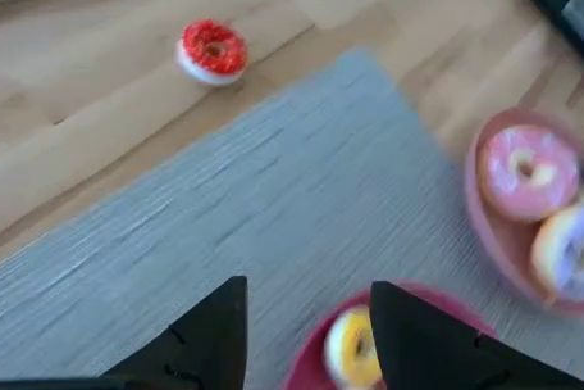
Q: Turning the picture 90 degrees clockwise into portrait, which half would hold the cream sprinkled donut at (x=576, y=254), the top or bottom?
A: bottom
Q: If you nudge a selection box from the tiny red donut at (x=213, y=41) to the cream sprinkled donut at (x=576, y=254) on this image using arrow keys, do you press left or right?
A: right
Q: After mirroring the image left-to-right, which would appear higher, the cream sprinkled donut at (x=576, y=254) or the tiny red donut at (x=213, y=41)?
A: the tiny red donut
